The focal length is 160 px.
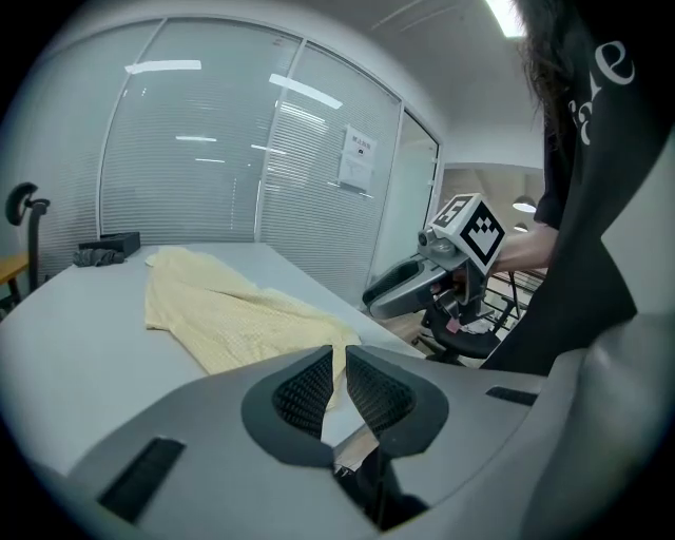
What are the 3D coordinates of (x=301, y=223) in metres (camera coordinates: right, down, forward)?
(-0.260, -0.330, 1.081)

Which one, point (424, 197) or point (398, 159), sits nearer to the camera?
point (398, 159)

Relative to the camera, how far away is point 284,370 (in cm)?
7.3

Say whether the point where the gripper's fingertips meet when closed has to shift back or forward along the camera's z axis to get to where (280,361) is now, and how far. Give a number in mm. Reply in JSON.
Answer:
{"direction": "back", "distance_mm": 28}

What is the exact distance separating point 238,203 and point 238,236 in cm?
20.6

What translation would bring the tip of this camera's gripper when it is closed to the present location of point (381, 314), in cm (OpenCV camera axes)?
(4.4, 0.1, 7.4)

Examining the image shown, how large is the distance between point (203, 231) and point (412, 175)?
2011mm

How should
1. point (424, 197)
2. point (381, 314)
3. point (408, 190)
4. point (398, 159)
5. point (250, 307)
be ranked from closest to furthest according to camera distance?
point (381, 314)
point (250, 307)
point (398, 159)
point (408, 190)
point (424, 197)

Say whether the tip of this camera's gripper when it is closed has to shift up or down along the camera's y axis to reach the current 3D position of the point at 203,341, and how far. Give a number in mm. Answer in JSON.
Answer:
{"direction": "down", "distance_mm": 50}

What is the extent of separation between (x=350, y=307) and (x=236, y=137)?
43.30 inches

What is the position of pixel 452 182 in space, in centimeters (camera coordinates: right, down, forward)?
(181.9, -137.9, 201.8)

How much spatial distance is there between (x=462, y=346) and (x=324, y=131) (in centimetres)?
164.6

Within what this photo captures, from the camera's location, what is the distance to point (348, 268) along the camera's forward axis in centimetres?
145.1

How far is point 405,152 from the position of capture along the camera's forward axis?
138.1 cm

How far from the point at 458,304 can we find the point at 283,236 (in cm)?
105.5

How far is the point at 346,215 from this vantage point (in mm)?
1252

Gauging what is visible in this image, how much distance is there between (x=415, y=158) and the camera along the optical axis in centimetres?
148.8

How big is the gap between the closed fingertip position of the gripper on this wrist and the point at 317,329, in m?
0.183

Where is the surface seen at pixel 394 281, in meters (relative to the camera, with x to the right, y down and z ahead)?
(0.085, 0.017, 0.231)

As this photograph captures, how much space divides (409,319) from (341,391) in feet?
5.972

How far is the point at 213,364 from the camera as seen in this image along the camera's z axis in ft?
0.500

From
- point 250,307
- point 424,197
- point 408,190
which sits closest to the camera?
point 250,307

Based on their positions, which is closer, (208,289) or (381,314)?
(381,314)

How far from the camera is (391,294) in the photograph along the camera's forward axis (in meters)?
0.179

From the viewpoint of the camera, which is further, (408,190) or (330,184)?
(408,190)

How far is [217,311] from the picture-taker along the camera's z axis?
0.250 meters

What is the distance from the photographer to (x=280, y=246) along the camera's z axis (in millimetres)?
1054
